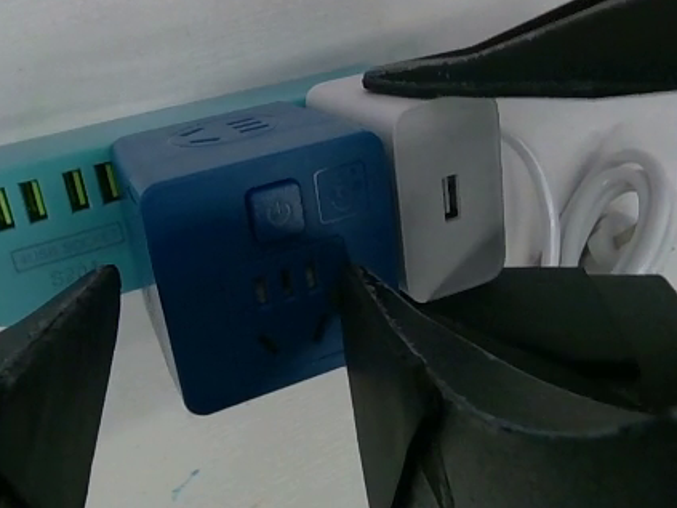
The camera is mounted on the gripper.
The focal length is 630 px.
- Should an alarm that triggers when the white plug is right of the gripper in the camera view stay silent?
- No.
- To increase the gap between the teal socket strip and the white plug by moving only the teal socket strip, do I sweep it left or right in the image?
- Left.
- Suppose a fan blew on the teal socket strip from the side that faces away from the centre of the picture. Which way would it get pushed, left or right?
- Right.
